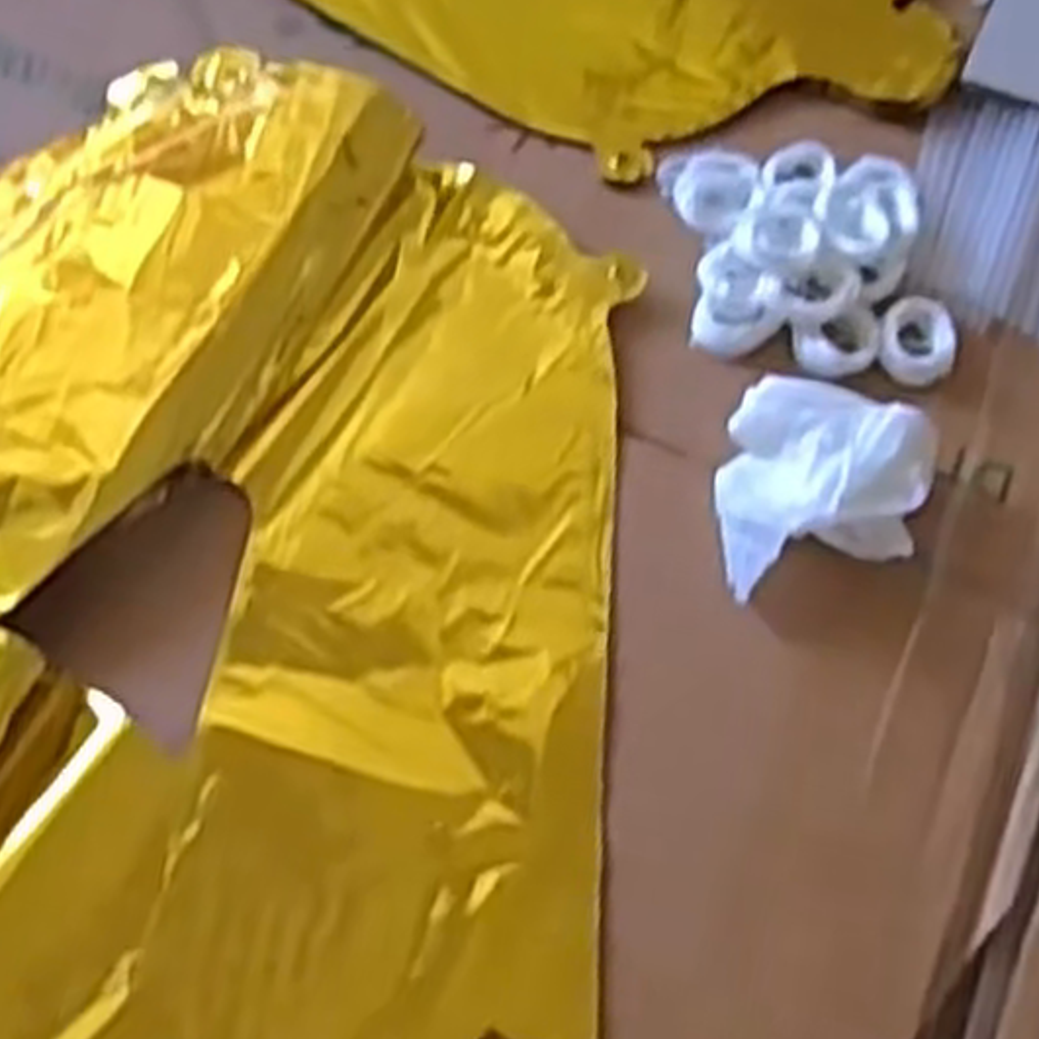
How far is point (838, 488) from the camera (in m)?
0.407
